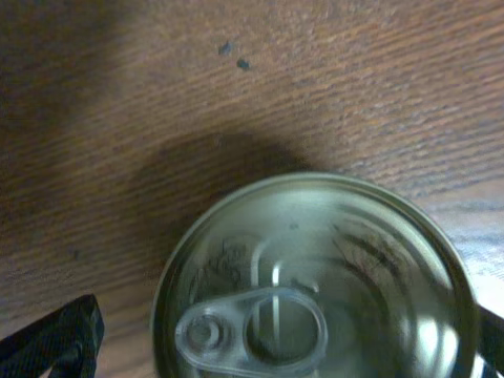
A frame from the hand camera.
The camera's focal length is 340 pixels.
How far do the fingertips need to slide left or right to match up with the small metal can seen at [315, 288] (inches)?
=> Right by 0.4 inches
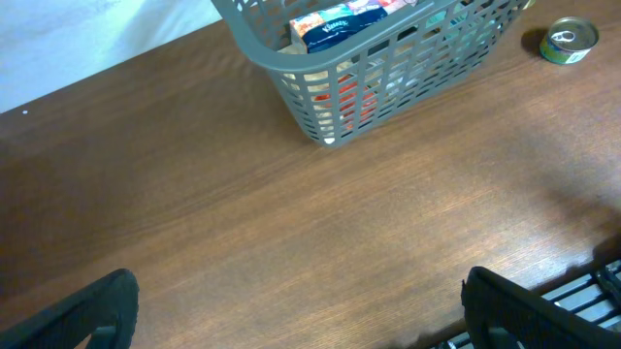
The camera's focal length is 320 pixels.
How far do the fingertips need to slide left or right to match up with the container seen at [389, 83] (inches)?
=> Right by 4.1 inches
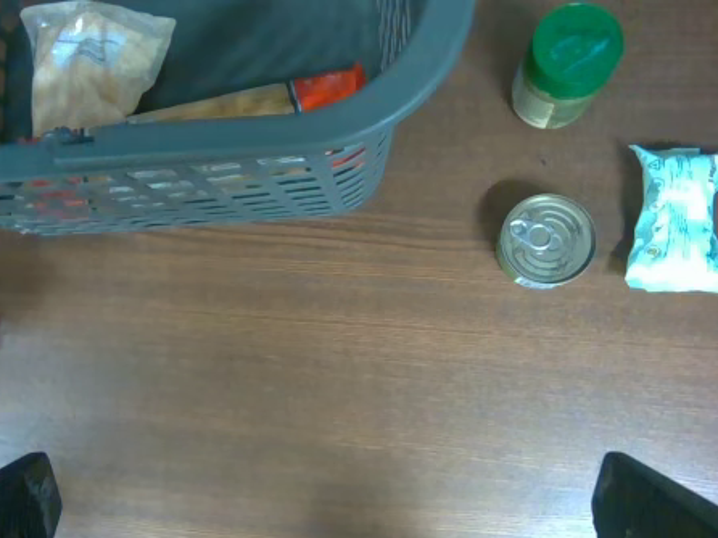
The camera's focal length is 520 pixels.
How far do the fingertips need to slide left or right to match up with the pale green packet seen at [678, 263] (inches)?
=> Right by 10.9 inches
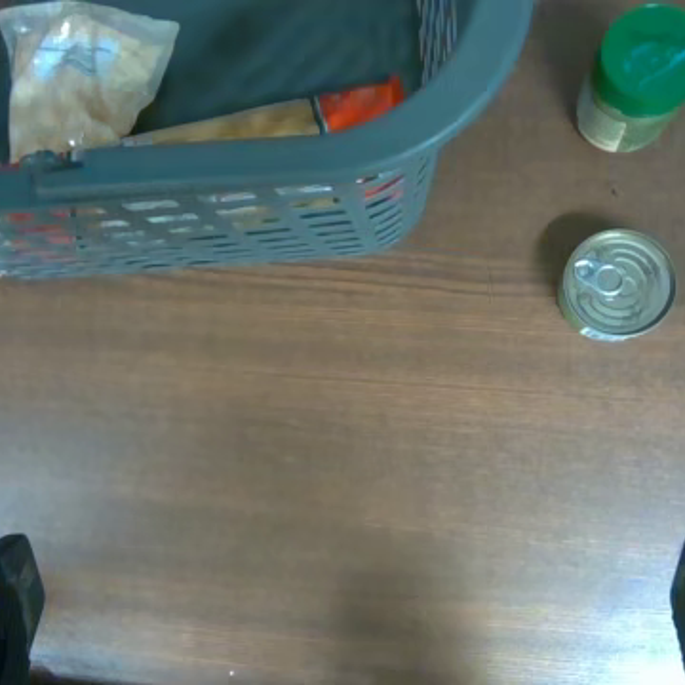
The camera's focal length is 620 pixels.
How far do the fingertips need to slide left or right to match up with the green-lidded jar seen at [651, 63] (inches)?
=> Right by 7.2 inches
